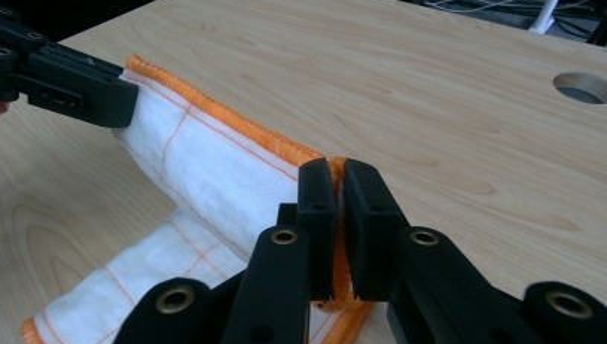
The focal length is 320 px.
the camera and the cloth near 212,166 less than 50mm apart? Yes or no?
No
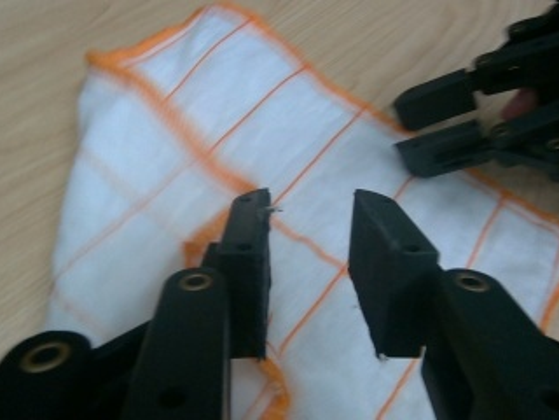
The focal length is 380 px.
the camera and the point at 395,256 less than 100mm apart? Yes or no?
Yes
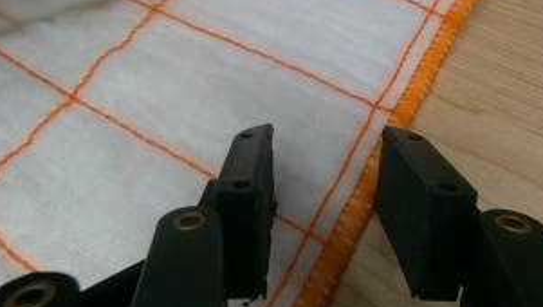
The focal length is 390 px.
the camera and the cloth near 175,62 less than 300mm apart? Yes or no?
Yes
